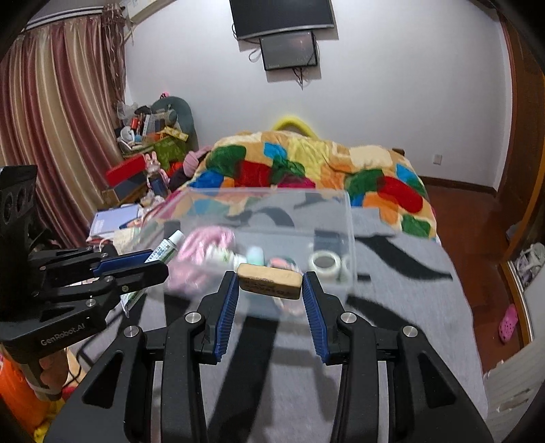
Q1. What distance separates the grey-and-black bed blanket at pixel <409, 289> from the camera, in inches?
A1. 8.0in.

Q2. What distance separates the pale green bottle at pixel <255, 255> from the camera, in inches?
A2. 10.8in.

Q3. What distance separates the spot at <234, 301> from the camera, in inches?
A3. 4.1in.

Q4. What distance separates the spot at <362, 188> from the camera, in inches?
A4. 24.7in.

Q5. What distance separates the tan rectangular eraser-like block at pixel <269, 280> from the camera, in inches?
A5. 4.6in.

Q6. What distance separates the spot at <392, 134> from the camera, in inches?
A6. 53.3in.

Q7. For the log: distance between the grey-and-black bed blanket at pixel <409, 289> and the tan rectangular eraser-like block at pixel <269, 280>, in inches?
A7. 7.7in.

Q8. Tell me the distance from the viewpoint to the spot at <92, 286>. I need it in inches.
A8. 3.6in.

